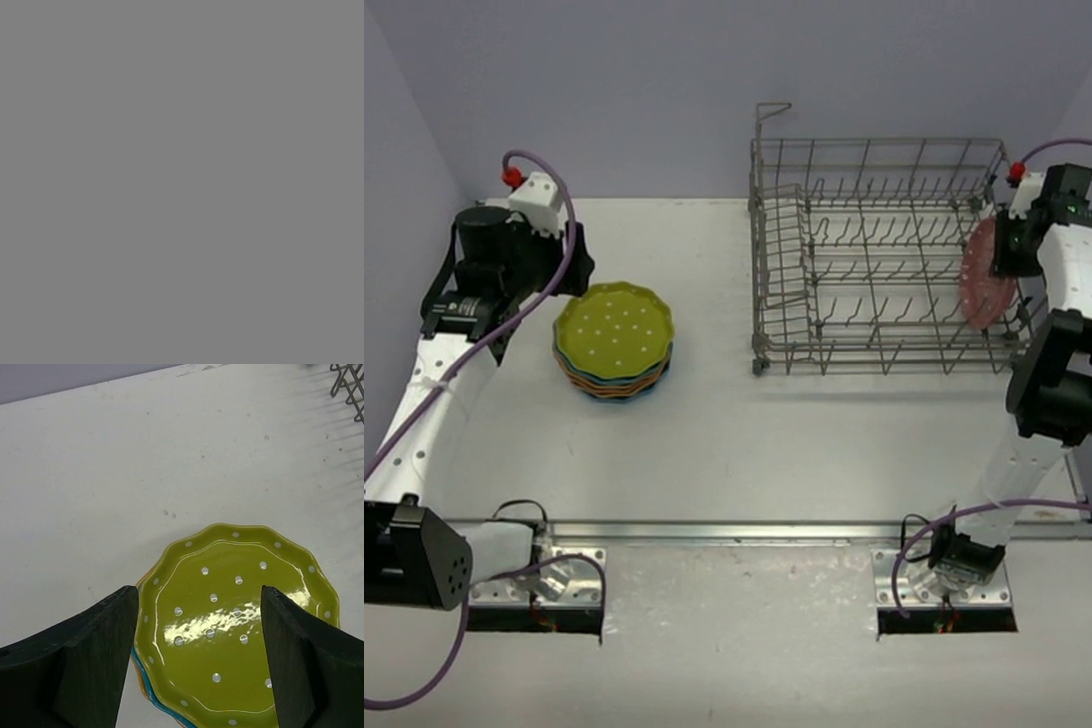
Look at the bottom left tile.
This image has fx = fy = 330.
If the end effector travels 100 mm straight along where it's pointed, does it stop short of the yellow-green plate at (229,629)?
no
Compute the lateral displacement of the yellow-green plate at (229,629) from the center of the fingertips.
24 mm right
